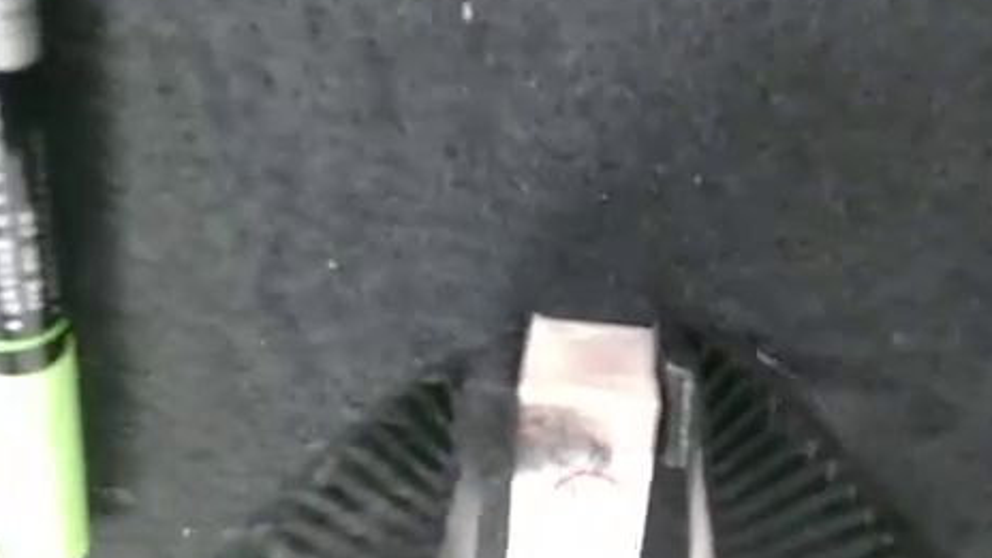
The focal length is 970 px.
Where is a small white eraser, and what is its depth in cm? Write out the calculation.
Location: (576, 522)
Edges: (506, 525), (645, 536)
Size in pixels = √((645 − 506)² + (536 − 525)²) = 139 px
Physical size ≈ 1.7 cm
Depth = focal length × physical size ÷ size in pixels = 970 × 1.7 ÷ 139 = 11.9 cm
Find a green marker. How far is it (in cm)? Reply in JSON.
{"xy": [7, 157], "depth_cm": 10.4}
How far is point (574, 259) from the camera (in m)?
0.112
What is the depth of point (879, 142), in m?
0.101
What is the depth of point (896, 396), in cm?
11.8
